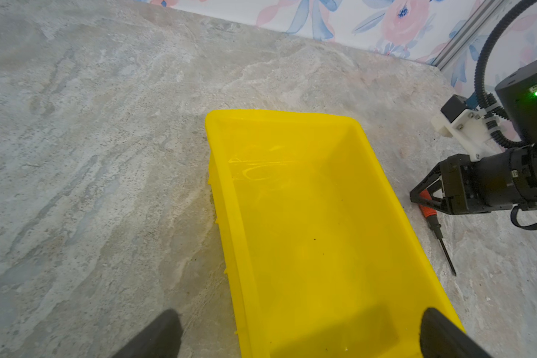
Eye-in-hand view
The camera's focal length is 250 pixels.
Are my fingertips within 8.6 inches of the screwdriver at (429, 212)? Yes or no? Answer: no
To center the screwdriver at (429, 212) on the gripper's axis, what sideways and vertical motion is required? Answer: right by 7.6 inches, down by 4.8 inches
